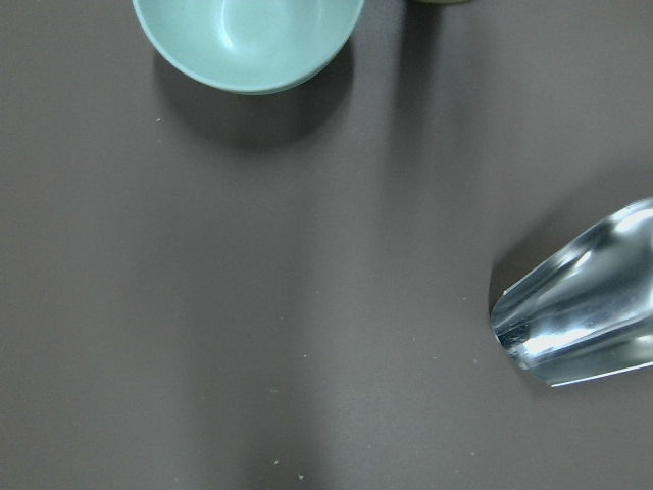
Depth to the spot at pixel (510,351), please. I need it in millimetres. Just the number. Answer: 316
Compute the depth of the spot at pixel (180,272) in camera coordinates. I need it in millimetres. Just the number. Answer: 324
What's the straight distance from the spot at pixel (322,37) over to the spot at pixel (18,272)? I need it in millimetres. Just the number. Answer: 262
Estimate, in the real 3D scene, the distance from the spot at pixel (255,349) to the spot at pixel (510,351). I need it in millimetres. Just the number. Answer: 172
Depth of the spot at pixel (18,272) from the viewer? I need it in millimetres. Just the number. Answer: 327
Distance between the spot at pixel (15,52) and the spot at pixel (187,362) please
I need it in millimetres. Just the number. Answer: 245
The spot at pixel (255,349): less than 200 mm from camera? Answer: Nope.
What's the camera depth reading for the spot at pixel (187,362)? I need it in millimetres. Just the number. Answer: 325
